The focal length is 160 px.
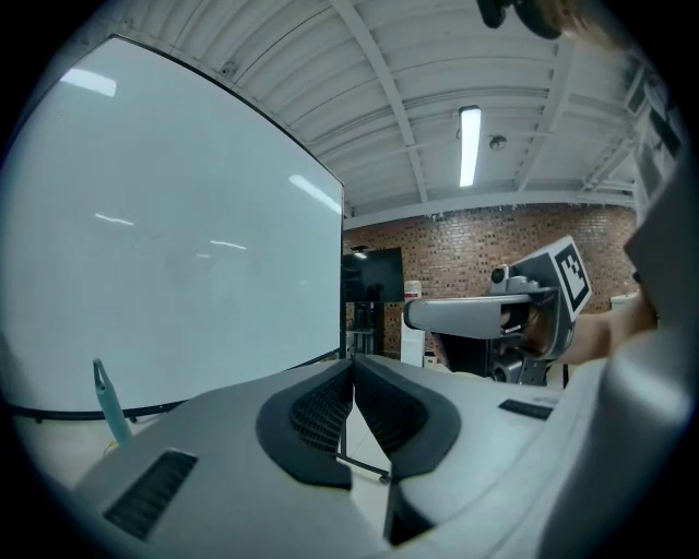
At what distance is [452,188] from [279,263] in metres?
3.041

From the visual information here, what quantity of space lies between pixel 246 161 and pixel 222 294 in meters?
0.384

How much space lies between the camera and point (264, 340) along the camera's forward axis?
420 mm

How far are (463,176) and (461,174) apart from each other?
0.181ft

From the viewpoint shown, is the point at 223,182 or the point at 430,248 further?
the point at 430,248

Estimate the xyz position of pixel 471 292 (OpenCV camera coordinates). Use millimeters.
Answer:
(1795, 249, 2126)

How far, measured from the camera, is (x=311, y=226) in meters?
0.624

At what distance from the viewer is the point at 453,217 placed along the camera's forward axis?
7.669 feet

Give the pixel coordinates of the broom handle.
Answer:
(105,399)

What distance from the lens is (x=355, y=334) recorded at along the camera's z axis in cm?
247.0

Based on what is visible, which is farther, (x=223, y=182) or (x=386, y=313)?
(x=386, y=313)

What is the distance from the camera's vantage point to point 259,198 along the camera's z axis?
425 mm

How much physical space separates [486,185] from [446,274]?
1719 mm

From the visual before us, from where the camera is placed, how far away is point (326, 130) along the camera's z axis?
1494mm

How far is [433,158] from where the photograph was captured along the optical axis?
1794 millimetres

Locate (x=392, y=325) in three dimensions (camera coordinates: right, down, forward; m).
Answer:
(0.695, 0.841, 2.622)

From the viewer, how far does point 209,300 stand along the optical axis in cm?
30.3
